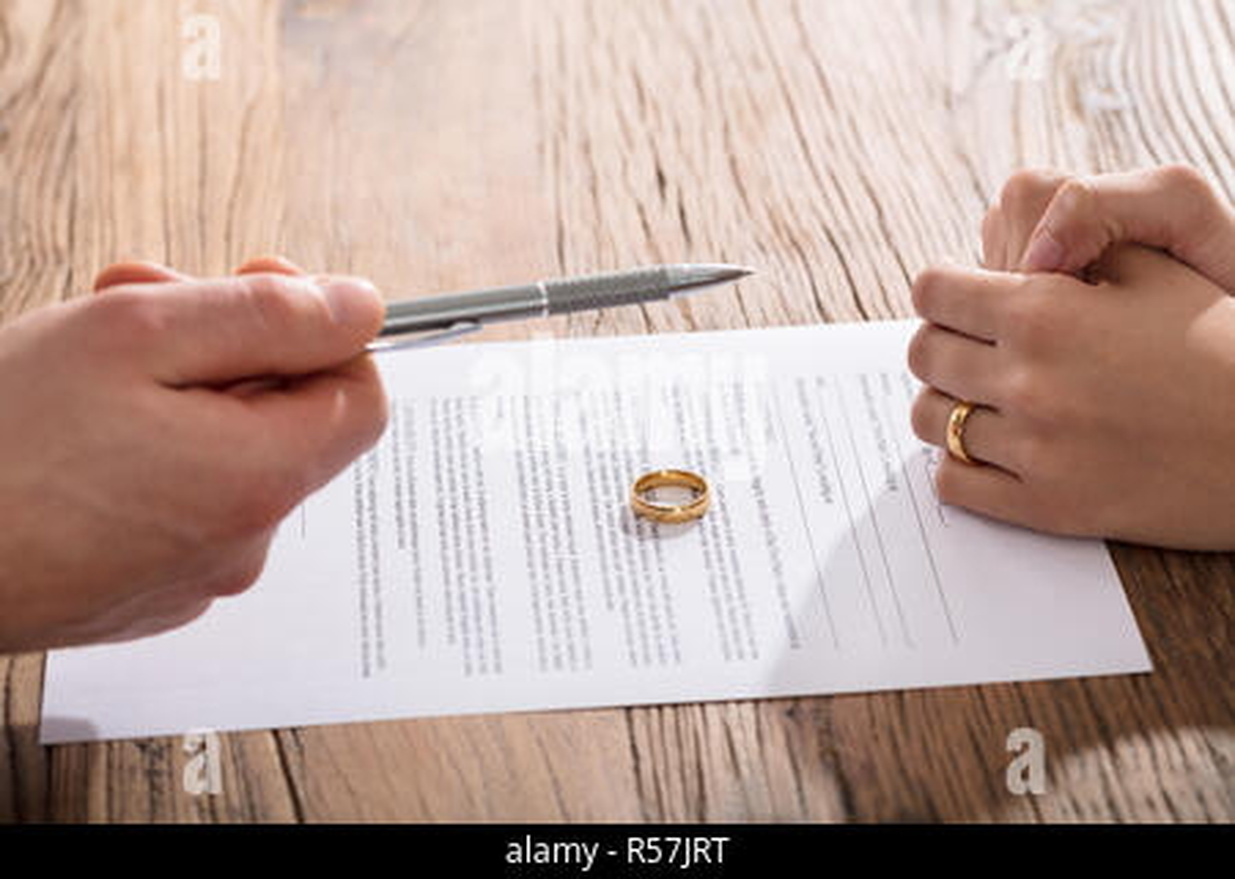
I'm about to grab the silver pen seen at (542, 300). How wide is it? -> A gripper closing on the silver pen seen at (542, 300) needs an opening of about 0.009 m.
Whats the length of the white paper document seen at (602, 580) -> Judging from the image, the white paper document seen at (602, 580) is about 0.282 m long.
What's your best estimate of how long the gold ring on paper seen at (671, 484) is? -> Lengthwise, the gold ring on paper seen at (671, 484) comes in at around 0.021 m.
